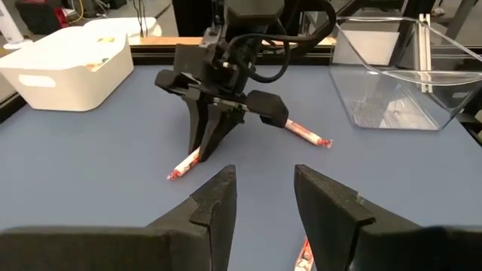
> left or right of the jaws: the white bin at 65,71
Left.
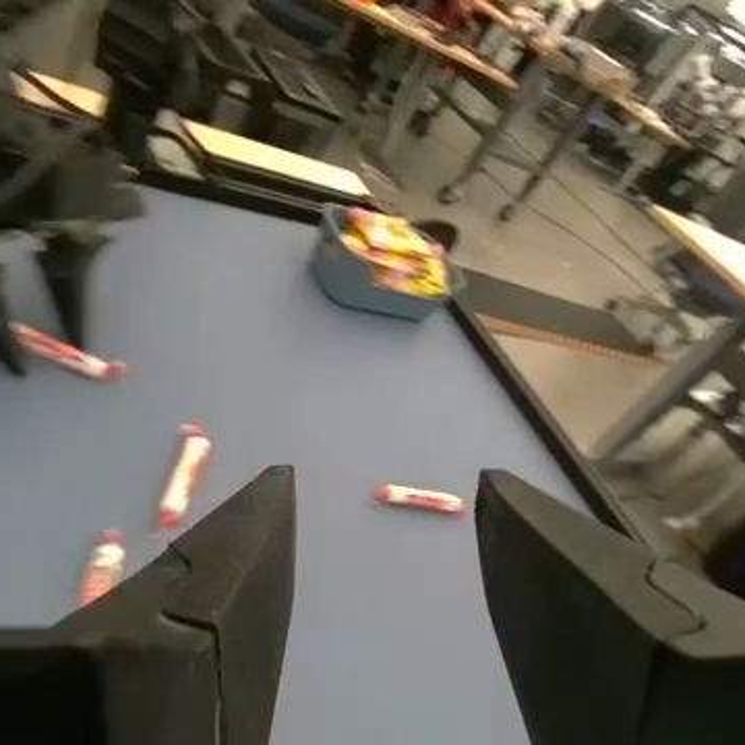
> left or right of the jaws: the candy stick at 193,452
Left.
